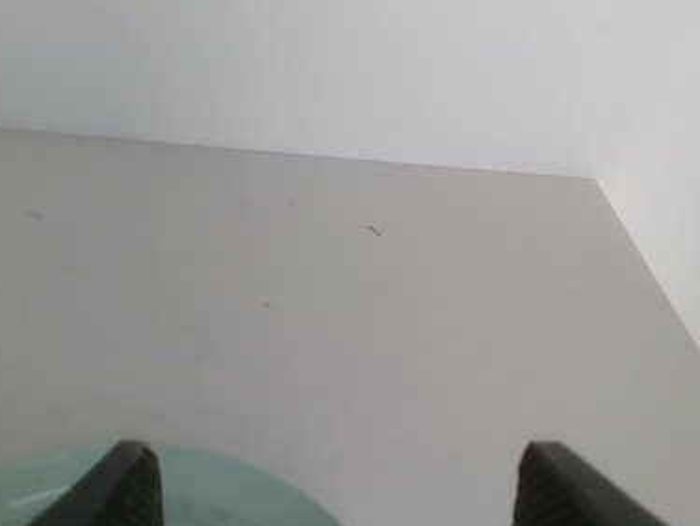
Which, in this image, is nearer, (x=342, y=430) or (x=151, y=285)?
(x=342, y=430)

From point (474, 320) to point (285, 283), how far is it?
107 millimetres

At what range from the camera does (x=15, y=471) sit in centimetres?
30.3

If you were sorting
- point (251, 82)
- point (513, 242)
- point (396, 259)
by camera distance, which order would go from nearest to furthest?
point (396, 259), point (513, 242), point (251, 82)

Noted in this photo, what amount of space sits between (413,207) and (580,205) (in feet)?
0.397

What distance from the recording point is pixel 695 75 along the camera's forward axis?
594 mm

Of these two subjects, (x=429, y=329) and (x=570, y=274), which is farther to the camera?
(x=570, y=274)

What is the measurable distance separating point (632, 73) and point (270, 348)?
33.8 cm

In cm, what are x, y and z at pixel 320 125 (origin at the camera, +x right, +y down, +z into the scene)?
(-2.2, -10.0, 61.0)

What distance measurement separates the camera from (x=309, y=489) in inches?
13.41

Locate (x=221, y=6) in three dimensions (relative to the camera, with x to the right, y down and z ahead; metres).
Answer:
(-0.086, -0.173, 0.565)

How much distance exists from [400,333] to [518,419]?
79 mm

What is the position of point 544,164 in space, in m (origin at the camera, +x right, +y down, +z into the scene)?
(0.142, -0.072, 0.627)

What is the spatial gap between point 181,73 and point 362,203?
0.523 ft

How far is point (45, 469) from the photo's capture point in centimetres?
31.0

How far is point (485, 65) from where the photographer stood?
1.930 feet

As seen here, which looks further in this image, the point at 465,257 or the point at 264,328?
the point at 465,257

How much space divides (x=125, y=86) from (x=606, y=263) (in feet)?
1.141

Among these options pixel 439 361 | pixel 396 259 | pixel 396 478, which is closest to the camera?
pixel 396 478

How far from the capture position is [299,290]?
46.7 centimetres

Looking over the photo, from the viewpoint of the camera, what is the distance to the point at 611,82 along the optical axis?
59.6 cm

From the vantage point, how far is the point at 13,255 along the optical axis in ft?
1.536

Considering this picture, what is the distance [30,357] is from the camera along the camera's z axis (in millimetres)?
393
